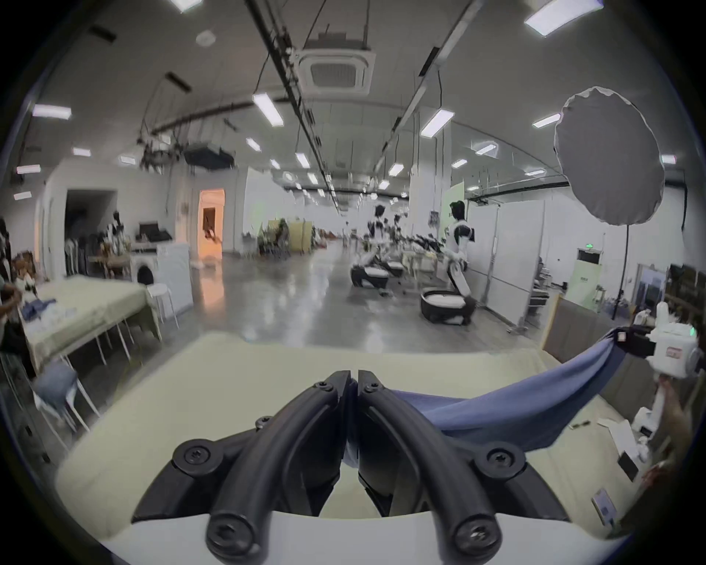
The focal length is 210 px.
whether pixel 259,289 is farther from the viewer than pixel 267,160
Answer in JSON.
=> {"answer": false}
whether pixel 457,265 is farther from the viewer than pixel 253,421
Answer in JSON.
=> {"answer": true}
whether pixel 334,320 is farther from the viewer than pixel 238,201
Answer in JSON.
=> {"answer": false}
What is the distance between pixel 470,305 and pixel 238,201, measured point to point in feet? A rough figure will do. Answer in JSON.
=> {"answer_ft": 23}
Does pixel 470,305 sit beyond the 5 ft mark from the camera? Answer in JSON.
=> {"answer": true}
Please give distance of pixel 253,421 from pixel 334,320. In feet, please. A rough figure will do. Answer in JSON.
=> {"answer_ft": 6}
What is the Euclidean distance between pixel 267,160 and pixel 457,265 in feet? A rough figure will do. Answer in JSON.
=> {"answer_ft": 28}
